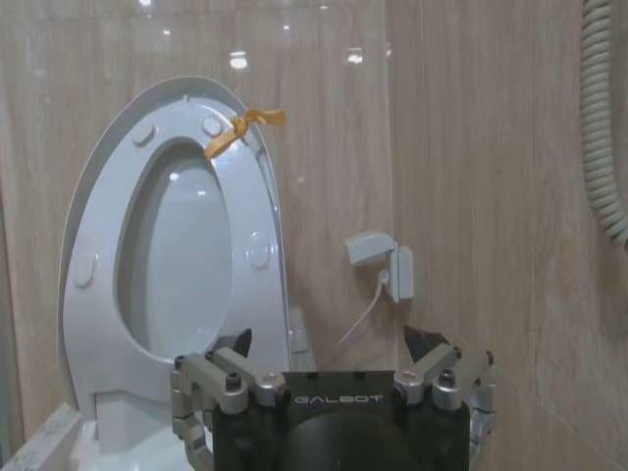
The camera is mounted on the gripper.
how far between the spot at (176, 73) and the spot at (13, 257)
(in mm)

569

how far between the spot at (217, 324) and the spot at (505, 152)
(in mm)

496

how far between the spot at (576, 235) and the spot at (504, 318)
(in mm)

146

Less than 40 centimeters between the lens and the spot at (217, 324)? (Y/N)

N

